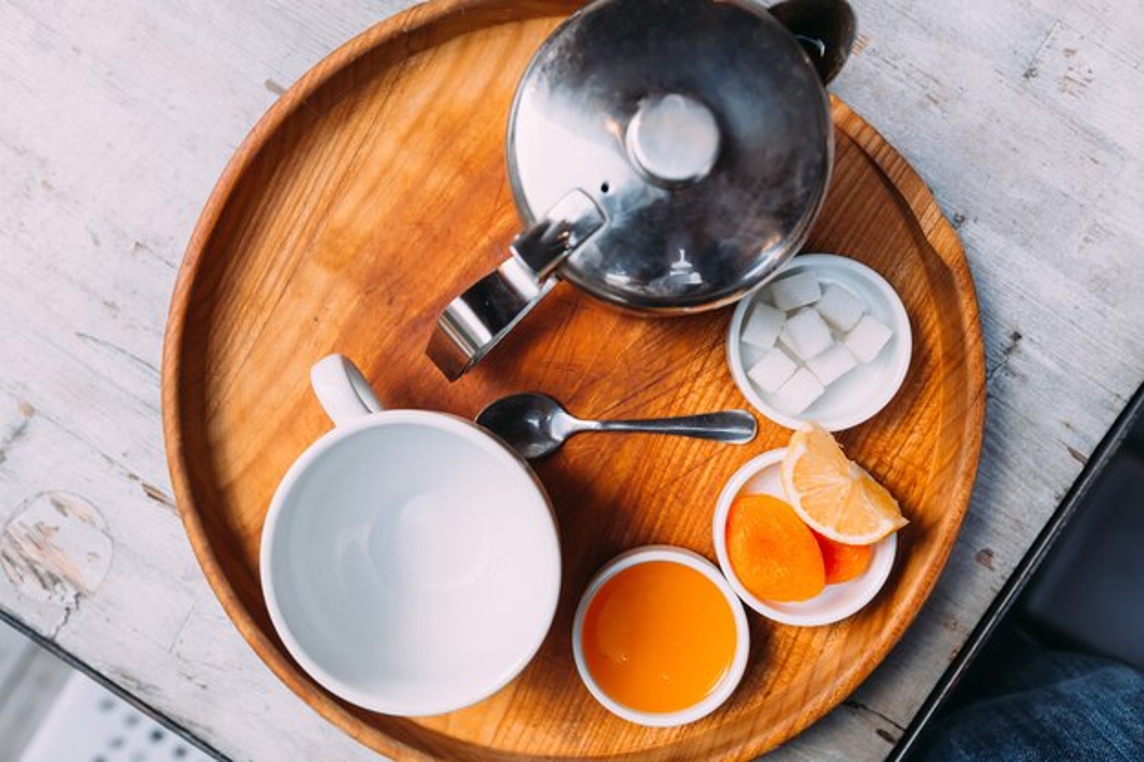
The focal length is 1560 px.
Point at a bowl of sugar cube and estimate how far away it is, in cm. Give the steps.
Location: (821, 344)
Edges: (731, 373), (907, 317)
Size in pixels = sqrt((907 - 731)**2 + (373 - 317)**2) = 185 px
Physical size ~ 7.5 cm
Depth = focal length * physical size / size in pixels = 1560 * 7.5 / 185 = 63.2 cm
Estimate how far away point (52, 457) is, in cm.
70.6
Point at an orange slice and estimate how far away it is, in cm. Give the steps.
Location: (836, 490)
Edges: (788, 446), (885, 536)
Size in pixels = sqrt((885 - 788)**2 + (536 - 446)**2) = 132 px
Physical size ~ 5.2 cm
Depth = focal length * physical size / size in pixels = 1560 * 5.2 / 132 = 61.5 cm
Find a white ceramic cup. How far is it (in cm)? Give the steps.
Location: (406, 556)
Edges: (326, 359), (468, 702)
Size in pixels = sqrt((468 - 326)**2 + (702 - 359)**2) = 371 px
Physical size ~ 14.8 cm
Depth = focal length * physical size / size in pixels = 1560 * 14.8 / 371 = 62.2 cm
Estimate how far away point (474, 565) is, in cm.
63.3
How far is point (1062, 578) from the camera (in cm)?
74.6
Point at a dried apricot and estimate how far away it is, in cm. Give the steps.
Location: (773, 550)
Edges: (737, 499), (808, 598)
Size in pixels = sqrt((808 - 737)**2 + (598 - 499)**2) = 122 px
Physical size ~ 4.9 cm
Depth = focal length * physical size / size in pixels = 1560 * 4.9 / 122 = 62.7 cm
